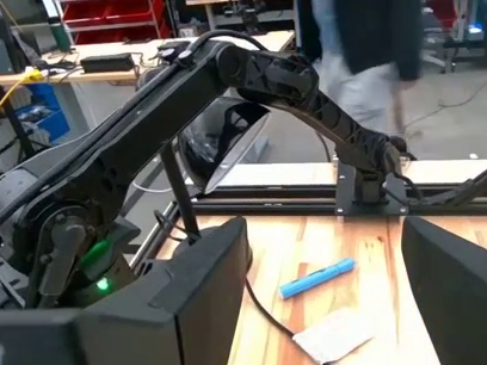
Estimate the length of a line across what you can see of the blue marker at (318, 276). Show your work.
Real span ≈ 11.9 cm
Edge pixels: (280, 293), (354, 262)
Span in pixels = √((354 − 280)² + (293 − 262)²) = 80 px
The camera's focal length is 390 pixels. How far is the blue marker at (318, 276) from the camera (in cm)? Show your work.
Depth = focal length × real span / span in pixels = 390 × 11.9 / 80 = 58.0 cm
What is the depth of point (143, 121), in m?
0.301
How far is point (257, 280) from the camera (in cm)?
58.6
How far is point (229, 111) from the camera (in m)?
0.435
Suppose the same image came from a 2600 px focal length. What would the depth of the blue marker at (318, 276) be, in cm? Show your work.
Depth = focal length × real span / span in pixels = 2600 × 11.9 / 80 = 386.8 cm
